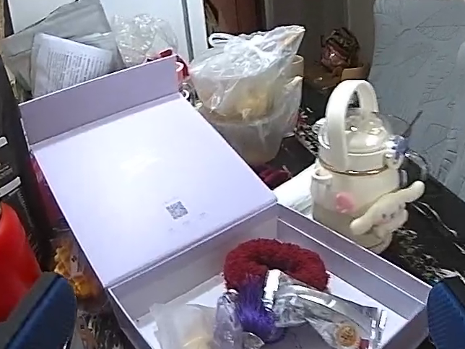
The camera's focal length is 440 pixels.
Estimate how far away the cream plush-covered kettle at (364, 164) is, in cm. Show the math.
Actual size ~ 12.6 cm
Edges: (330, 227), (388, 122)
Apparent size = sqrt((388 - 330)**2 + (227 - 122)**2) = 120 px
Depth = focal length * actual size / apparent size = 440 * 12.6 / 120 = 46.2 cm
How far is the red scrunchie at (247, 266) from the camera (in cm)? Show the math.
Actual size ~ 9.9 cm
Edges: (224, 264), (323, 264)
Apparent size = 323 - 224 = 99 px
Depth = focal length * actual size / apparent size = 440 * 9.9 / 99 = 44.0 cm
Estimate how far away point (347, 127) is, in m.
0.442
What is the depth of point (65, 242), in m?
0.479
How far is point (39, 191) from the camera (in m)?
0.479
